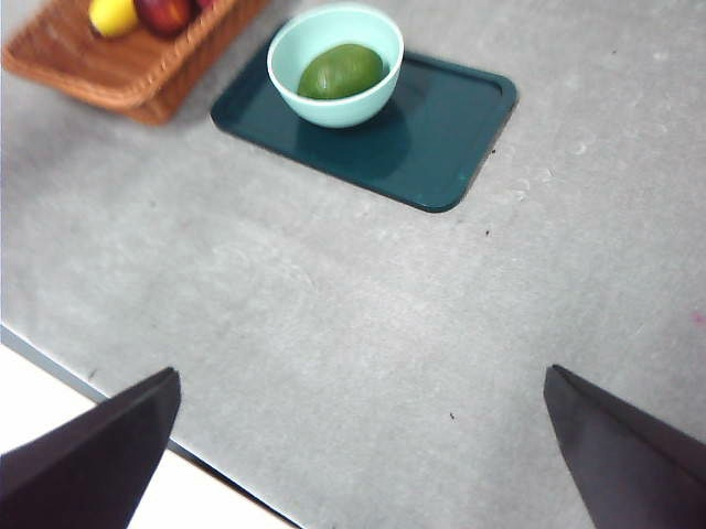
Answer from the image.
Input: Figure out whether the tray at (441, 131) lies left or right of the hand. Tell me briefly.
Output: Pretty sure it's right.
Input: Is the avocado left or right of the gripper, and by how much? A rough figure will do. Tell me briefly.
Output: 20 mm left or so.
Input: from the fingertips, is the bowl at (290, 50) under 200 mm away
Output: nope
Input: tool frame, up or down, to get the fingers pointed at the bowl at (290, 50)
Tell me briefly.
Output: Go up.
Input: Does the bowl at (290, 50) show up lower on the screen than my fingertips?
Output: Nope.
